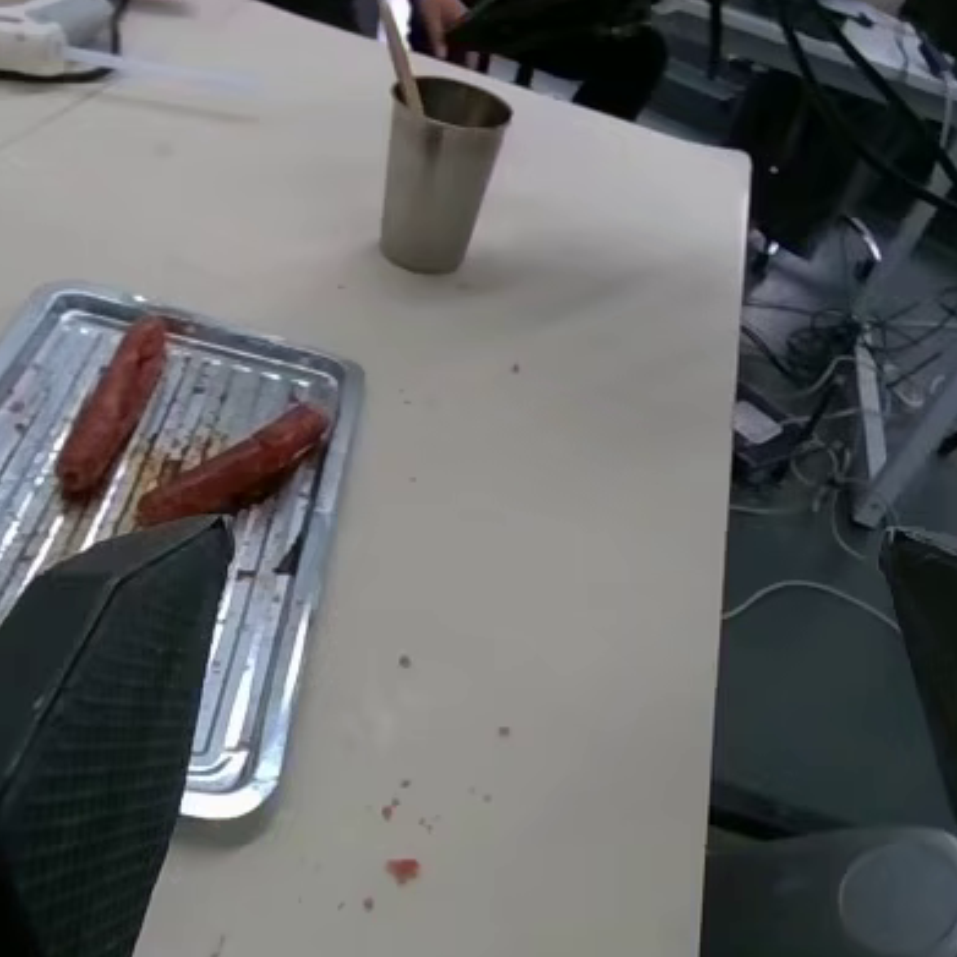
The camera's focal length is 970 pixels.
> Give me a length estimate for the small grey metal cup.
~104mm
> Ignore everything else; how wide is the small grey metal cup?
~50mm
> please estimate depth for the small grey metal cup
~463mm
